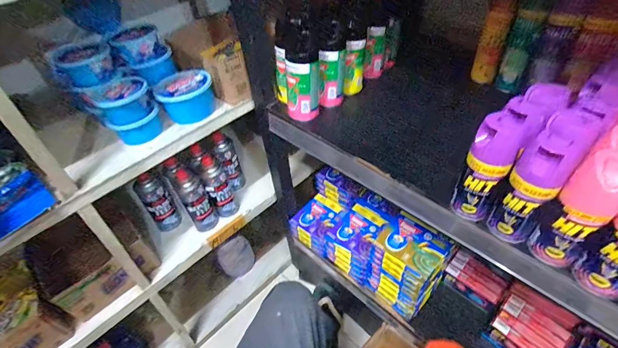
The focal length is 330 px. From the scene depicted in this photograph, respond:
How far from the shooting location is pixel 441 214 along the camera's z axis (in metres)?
0.85

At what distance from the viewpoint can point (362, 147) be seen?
0.81 meters

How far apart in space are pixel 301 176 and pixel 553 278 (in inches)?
26.97

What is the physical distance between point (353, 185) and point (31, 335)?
0.78 meters

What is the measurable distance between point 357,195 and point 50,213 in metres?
0.69

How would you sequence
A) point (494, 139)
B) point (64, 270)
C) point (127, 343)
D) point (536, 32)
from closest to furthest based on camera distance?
point (494, 139), point (536, 32), point (64, 270), point (127, 343)

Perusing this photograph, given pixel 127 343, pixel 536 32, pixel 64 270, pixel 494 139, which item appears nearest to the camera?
pixel 494 139

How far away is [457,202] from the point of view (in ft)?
1.53

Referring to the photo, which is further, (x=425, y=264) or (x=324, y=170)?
(x=324, y=170)

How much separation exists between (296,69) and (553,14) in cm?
49.2

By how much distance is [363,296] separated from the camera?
899mm

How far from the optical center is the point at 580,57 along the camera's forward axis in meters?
0.60

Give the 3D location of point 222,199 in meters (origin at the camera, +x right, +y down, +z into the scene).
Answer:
(-0.229, 0.067, 0.864)

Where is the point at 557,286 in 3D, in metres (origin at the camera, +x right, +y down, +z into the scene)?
(0.567, 0.256, 0.743)

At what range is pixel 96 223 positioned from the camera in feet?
2.07

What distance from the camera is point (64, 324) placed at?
0.68 metres

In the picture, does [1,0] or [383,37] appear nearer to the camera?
[1,0]

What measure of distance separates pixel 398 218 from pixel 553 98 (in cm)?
42.1

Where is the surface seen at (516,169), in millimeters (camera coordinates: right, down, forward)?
(246, -5, 386)

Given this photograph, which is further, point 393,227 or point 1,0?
point 393,227

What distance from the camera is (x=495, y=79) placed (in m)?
0.72

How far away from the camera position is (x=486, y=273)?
813 millimetres

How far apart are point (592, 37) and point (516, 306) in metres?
0.57
